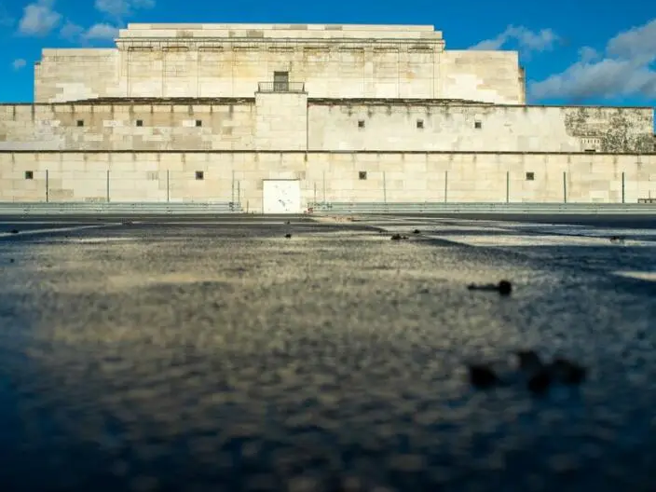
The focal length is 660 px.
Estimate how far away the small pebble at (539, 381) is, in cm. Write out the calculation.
Edge pixels: (527, 381), (551, 381)
Real size ≈ 5.6 cm
Size in pixels = 551 − 527 = 24 px
Depth = focal length × real size / size in pixels = 660 × 5.6 / 24 = 154.0 cm
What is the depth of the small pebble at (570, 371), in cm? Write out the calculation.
Edge pixels: (549, 366), (585, 379)
Real size ≈ 9.6 cm
Size in pixels = √((585 − 549)² + (379 − 366)²) = 38 px
Depth = focal length × real size / size in pixels = 660 × 9.6 / 38 = 166.7 cm
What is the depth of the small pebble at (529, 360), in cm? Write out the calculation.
Edge pixels: (518, 361), (542, 361)
Real size ≈ 6.3 cm
Size in pixels = 542 − 518 = 24 px
Depth = focal length × real size / size in pixels = 660 × 6.3 / 24 = 173.2 cm
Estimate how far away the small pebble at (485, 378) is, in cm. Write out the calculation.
Edge pixels: (468, 379), (499, 379)
Real size ≈ 7.5 cm
Size in pixels = 499 − 468 = 31 px
Depth = focal length × real size / size in pixels = 660 × 7.5 / 31 = 159.7 cm
